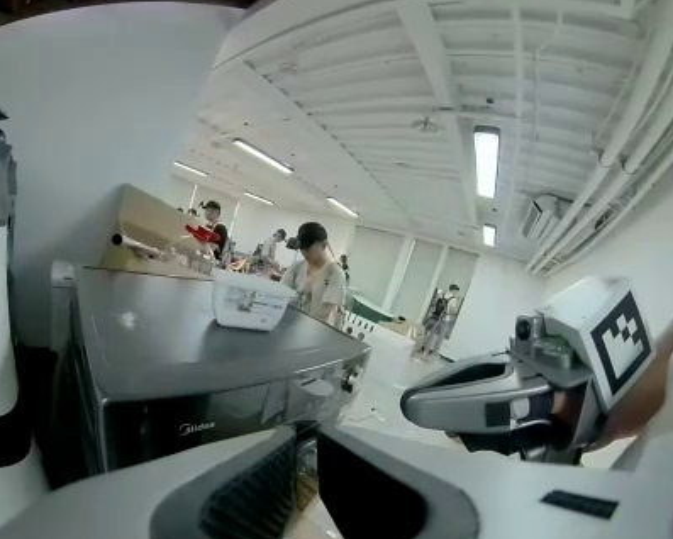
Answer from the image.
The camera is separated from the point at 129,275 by 0.52m.
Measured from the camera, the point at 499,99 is 1.65m away.
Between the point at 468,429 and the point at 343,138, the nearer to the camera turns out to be the point at 468,429.
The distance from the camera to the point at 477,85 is 1.63m.
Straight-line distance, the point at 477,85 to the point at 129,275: 2.37m.
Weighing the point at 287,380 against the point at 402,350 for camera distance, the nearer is the point at 287,380.
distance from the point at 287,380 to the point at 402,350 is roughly 3.42m
